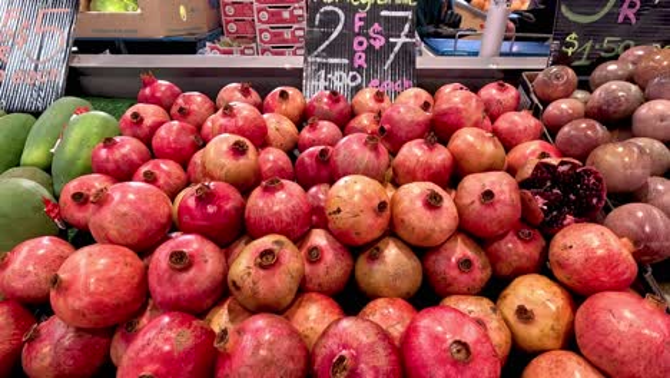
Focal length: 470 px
So how much further back is pixel (405, 35) than the green fruit at (80, 146), then? Answer in a sentence.
In this image, pixel (405, 35) is behind the green fruit at (80, 146) by roughly 12.4 cm.
What distance is there between pixel (225, 224) and pixel (110, 302)? Answer in a sentence.
The distance from pixel (225, 224) to pixel (110, 302) is 12.9 cm.
The pomegranate at (99, 287) is how far from the camera? Answer in a sentence.
The distance from the camera to the pomegranate at (99, 287) is 43.1 cm.
Give the depth of the cardboard box at (281, 35) relative to the camera. Answer in a sentence.
The cardboard box at (281, 35) appears at a camera distance of 134.9 cm.
How far into the scene is pixel (501, 204), counting from the camera? Answer in a sentence.
Relative to the camera, pixel (501, 204) sits at a depth of 48.7 cm.
